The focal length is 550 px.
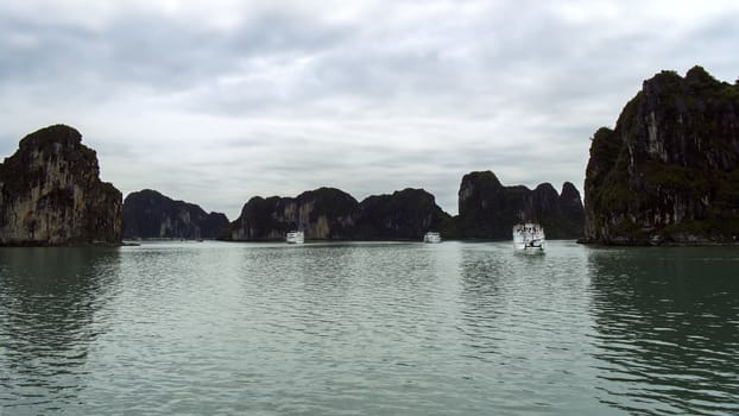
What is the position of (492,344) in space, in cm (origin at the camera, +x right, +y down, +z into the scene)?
(641, 710, 2886)

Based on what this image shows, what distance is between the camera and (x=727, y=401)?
740 inches

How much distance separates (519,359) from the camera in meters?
25.1

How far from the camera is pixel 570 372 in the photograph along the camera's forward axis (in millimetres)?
22891

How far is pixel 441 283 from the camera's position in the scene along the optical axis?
6162 cm

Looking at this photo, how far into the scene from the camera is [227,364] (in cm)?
2497

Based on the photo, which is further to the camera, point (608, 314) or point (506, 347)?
point (608, 314)

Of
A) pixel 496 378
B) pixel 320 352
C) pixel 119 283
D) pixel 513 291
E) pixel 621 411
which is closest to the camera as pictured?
pixel 621 411

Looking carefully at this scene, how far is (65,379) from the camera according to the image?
22406 mm

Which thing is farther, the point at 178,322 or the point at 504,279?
the point at 504,279

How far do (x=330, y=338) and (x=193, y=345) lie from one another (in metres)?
7.36

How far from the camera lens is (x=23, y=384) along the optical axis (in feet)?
71.0

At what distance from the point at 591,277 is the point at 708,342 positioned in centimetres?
3905

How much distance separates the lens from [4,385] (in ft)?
70.4

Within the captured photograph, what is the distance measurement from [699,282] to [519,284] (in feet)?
62.6

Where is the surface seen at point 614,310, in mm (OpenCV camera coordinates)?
(17600, 7372, 39688)

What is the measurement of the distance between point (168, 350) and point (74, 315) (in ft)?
50.5

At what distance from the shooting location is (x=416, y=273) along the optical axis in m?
76.3

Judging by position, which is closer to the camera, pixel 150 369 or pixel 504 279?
pixel 150 369

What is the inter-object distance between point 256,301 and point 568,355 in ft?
95.2

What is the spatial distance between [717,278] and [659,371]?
48.0 m

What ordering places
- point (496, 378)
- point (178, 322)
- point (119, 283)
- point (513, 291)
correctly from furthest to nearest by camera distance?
point (119, 283) → point (513, 291) → point (178, 322) → point (496, 378)

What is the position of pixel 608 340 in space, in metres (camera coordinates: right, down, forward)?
(12.75, 7.06, 29.47)
